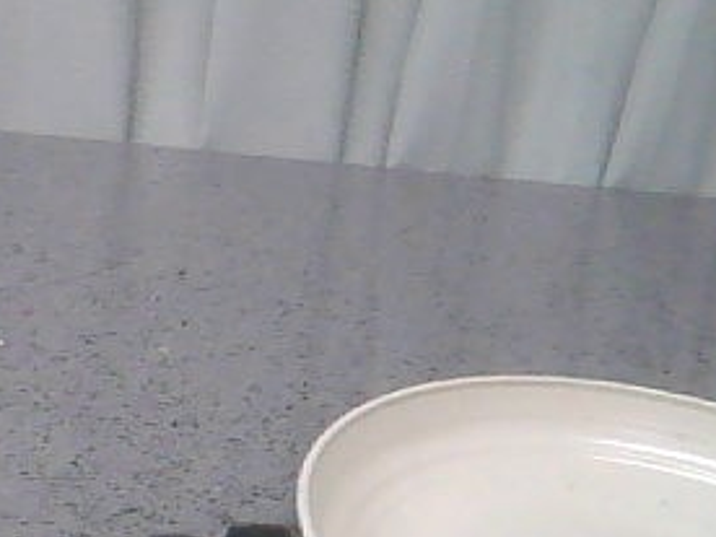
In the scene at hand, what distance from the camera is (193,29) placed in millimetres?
758

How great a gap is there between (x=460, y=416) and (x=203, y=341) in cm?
12.6

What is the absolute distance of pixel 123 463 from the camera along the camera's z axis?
39.8cm

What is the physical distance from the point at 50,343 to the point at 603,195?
1.337ft

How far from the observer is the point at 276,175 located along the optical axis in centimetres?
74.0

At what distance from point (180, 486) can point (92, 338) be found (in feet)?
0.375

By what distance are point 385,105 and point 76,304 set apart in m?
0.319

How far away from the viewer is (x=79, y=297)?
52.4 cm

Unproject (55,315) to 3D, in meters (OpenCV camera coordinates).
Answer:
(-0.120, 0.019, 0.502)

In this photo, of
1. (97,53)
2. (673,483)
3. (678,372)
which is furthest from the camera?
(97,53)

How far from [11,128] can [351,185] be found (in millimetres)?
208

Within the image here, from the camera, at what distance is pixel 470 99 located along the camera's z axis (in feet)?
2.556

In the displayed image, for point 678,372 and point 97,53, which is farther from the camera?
point 97,53

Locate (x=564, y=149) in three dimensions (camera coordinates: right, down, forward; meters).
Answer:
(0.124, -0.072, 0.804)

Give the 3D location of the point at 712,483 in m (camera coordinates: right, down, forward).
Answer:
(0.108, 0.067, 0.413)

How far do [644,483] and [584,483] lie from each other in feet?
0.064

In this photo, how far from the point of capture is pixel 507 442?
1.359 feet

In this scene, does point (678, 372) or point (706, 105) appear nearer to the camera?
point (678, 372)

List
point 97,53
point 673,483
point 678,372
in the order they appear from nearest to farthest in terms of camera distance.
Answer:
point 673,483 → point 678,372 → point 97,53

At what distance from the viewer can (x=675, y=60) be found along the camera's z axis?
0.774 meters

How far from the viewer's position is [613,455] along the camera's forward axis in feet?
1.375

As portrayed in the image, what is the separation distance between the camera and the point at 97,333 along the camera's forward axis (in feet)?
1.609
